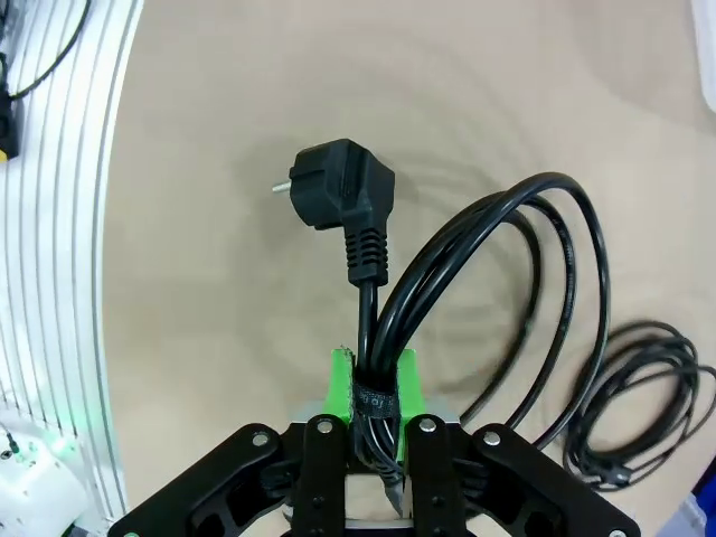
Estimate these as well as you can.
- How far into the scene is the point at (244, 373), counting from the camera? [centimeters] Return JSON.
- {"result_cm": 24.0}
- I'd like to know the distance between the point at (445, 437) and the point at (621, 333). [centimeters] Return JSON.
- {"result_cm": 20.8}
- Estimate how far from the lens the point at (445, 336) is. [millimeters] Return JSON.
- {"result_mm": 234}
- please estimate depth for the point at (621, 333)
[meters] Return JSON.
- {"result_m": 0.235}
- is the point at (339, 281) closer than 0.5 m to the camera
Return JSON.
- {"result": true}
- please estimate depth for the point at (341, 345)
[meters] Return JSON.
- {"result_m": 0.234}
